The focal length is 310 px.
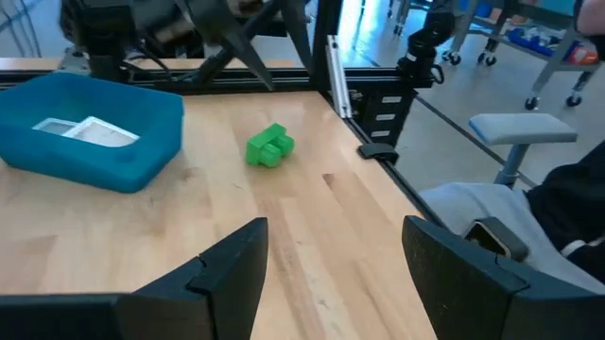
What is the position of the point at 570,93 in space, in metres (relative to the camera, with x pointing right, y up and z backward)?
(2.777, 0.828, -3.166)

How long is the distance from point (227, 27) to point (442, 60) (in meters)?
4.06

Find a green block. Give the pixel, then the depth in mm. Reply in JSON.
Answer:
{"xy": [269, 146], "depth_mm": 384}

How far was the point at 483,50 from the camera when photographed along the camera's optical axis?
3.84m

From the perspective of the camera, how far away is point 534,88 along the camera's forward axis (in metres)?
2.99

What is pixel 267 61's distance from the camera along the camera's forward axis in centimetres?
67.3

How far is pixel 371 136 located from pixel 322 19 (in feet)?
0.95

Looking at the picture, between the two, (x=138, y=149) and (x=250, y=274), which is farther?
(x=138, y=149)

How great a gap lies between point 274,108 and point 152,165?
0.24 meters

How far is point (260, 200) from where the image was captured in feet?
1.14

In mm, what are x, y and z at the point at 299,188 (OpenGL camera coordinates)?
(-7, -19, -372)

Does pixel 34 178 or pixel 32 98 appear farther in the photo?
pixel 32 98

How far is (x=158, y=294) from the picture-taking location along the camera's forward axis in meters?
0.06

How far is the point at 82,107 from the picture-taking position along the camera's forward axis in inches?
16.07

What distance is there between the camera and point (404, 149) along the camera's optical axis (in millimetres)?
2038

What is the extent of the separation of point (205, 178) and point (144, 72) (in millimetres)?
286

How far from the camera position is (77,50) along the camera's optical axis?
0.54 m

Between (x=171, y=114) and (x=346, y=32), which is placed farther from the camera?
(x=346, y=32)
